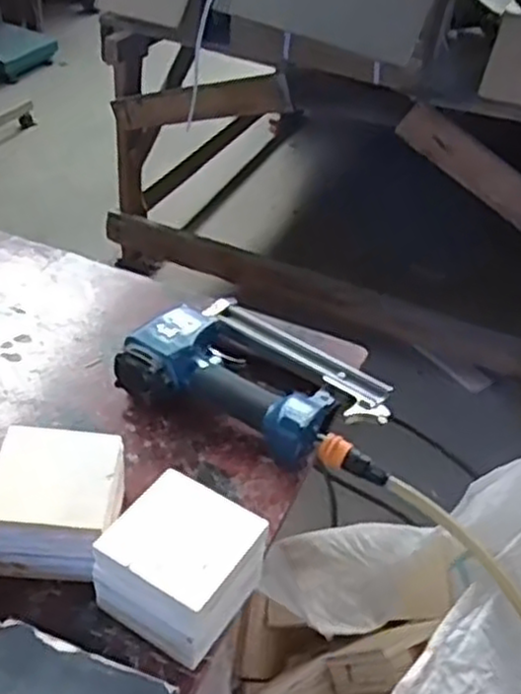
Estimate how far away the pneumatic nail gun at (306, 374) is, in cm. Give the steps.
Opposite edges: (149, 320), (381, 424)
Actual size ≈ 24.5 cm
Size in pixels = sqrt((381 - 149)^2 + (424 - 320)^2) = 254 px
Focal length ≈ 760 px
Depth = focal length * actual size / size in pixels = 760 * 24.5 / 254 = 73.3 cm
